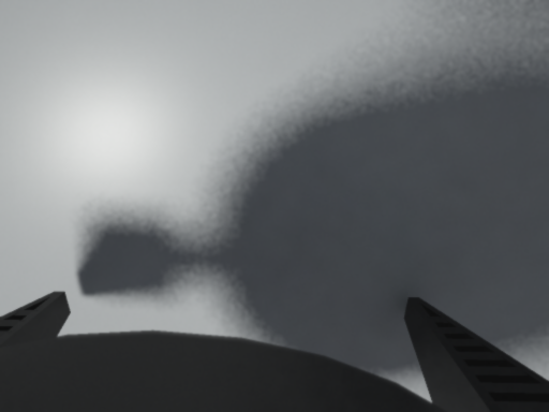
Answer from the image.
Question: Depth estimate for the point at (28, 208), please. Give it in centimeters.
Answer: 9.1

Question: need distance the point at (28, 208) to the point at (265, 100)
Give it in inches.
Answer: 2.6

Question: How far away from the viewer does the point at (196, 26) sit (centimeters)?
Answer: 7.2

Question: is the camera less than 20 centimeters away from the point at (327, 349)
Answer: Yes.

